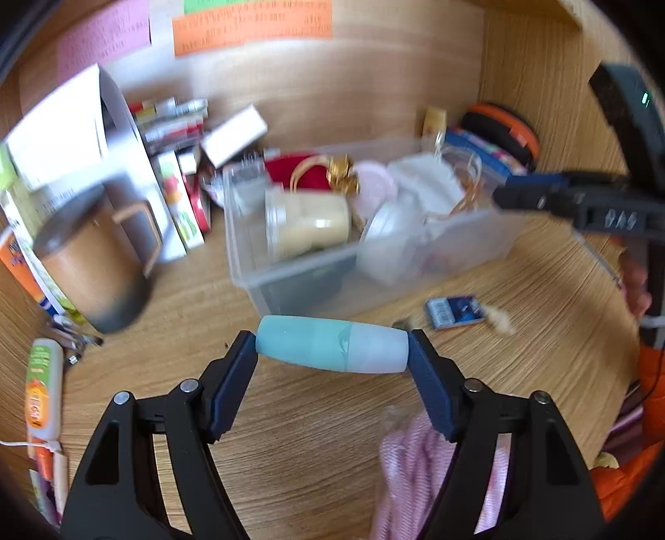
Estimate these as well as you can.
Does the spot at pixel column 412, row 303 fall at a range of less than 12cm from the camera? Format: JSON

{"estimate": false}

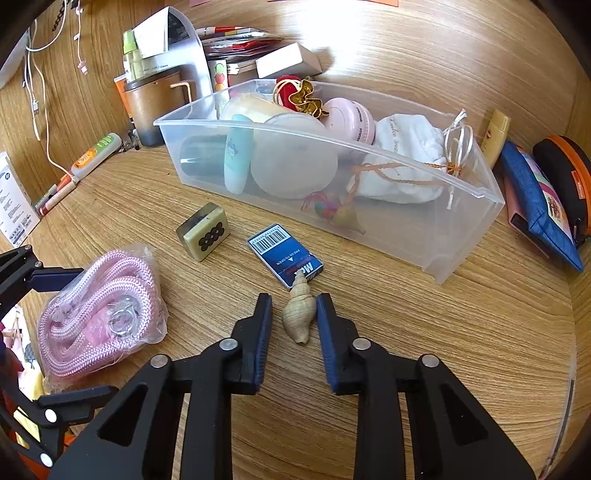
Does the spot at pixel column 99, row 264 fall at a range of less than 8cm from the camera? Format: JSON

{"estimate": false}

